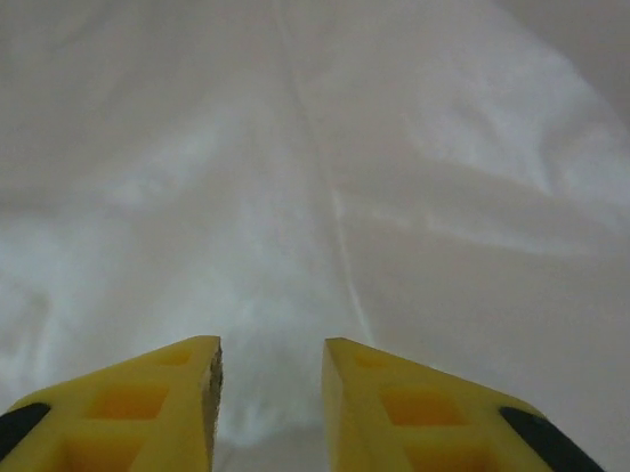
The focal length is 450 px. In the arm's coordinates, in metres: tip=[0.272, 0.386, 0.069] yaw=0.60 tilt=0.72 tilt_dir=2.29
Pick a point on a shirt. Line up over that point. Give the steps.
Shirt: pixel (247, 154)
Where the gripper would land: (287, 343)
Offset right in the picture ≈ -0.014 m
Offset up in the picture ≈ 0.064 m
Picture right, in the arm's axes = (cos(yaw), sin(yaw)) = (cos(0.60), sin(0.60)) = (0.825, 0.565)
Picture up, in the arm's axes = (-sin(yaw), cos(yaw)) = (-0.565, 0.825)
Move = offset right · picture right + offset up · picture up = -0.014 · (0.825, 0.565) + 0.064 · (-0.565, 0.825) = (-0.048, 0.045) m
New position = tip + move = (0.272, 0.386) + (-0.048, 0.045) = (0.224, 0.431) m
Length of the move = √((-0.048)² + 0.045²) = 0.066 m
Already lined up (within 0.02 m)? 0.066 ≥ 0.02, so no
